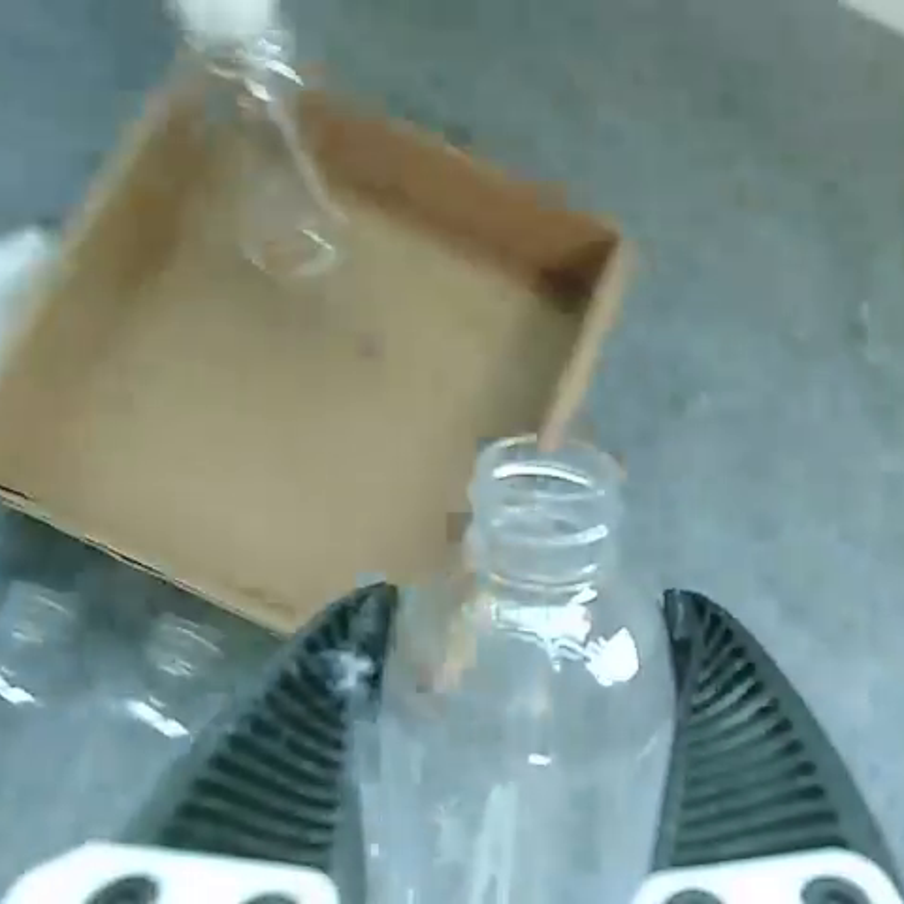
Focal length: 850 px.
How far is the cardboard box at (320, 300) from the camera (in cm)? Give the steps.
Real span ≈ 15.6 cm
Edge pixels: (181, 584), (406, 126)
Span in the image = √((406 − 181)² + (584 − 126)²) = 510 px
Distance from the camera = focal length × real span ÷ span in the image = 850 × 15.6 ÷ 510 = 26.0 cm
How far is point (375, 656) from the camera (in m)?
0.107
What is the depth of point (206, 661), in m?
0.265
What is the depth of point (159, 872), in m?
0.071
